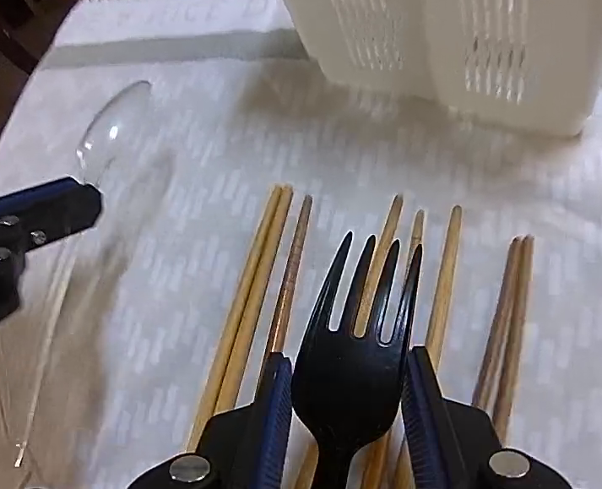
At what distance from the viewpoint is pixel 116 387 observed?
222 mm

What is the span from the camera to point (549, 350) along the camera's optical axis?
0.173 metres

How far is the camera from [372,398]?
0.380 ft

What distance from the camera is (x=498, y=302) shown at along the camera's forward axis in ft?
0.605

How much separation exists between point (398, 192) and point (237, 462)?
0.509ft

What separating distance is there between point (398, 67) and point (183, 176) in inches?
4.63

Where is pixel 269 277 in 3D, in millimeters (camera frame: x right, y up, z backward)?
(-13, -14, -219)

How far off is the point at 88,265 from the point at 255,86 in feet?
0.418

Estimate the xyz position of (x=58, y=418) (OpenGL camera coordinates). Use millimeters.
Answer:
(-120, -84, -225)

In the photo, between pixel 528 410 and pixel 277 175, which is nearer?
pixel 528 410

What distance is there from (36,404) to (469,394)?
206 millimetres

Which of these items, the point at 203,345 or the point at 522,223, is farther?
the point at 203,345

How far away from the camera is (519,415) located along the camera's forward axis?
0.167m

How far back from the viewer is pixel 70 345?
0.784 ft

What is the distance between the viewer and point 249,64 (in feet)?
0.895

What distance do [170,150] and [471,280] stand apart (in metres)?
0.165

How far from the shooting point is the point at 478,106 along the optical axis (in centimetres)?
21.1

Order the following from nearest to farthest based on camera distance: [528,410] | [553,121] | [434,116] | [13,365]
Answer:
[528,410], [553,121], [434,116], [13,365]

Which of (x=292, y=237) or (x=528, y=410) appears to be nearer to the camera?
(x=528, y=410)

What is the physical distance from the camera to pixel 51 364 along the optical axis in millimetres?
239

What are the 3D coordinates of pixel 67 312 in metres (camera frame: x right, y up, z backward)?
(-0.120, -0.035, -0.247)

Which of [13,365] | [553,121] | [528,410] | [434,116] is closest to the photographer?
[528,410]
